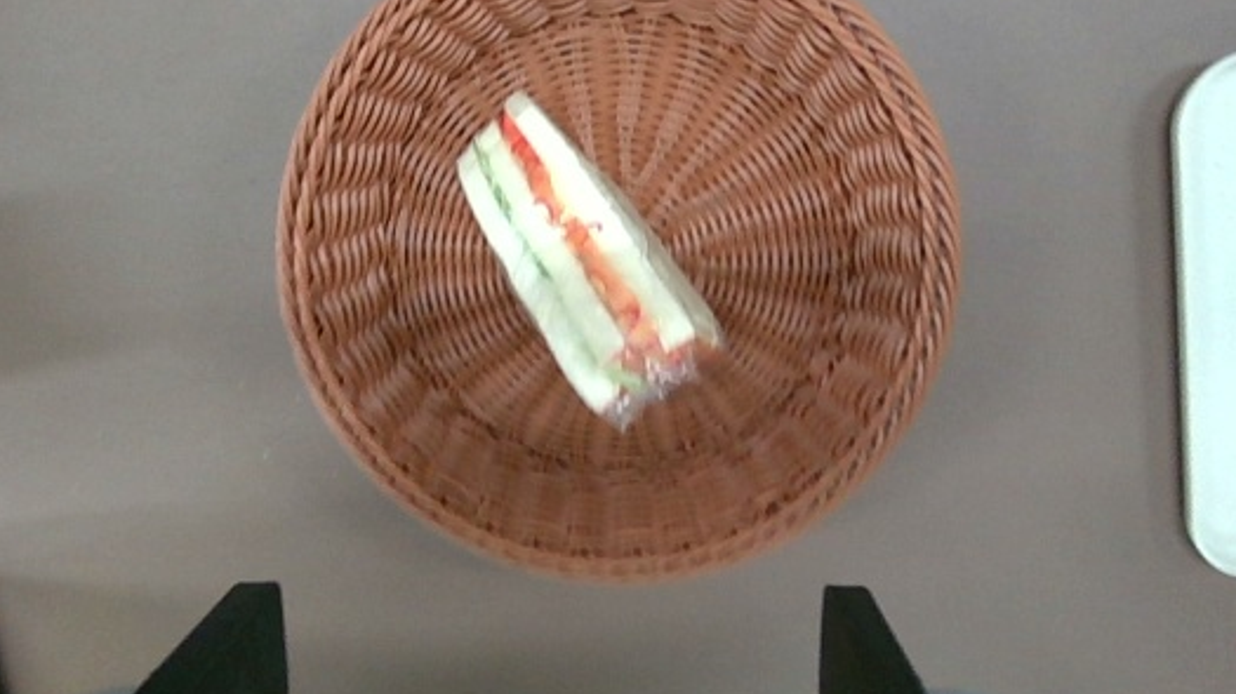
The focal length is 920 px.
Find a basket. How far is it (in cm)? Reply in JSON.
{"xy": [775, 154], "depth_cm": 42.0}
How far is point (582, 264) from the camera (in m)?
0.344
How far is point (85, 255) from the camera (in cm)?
44.7
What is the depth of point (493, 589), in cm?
48.4
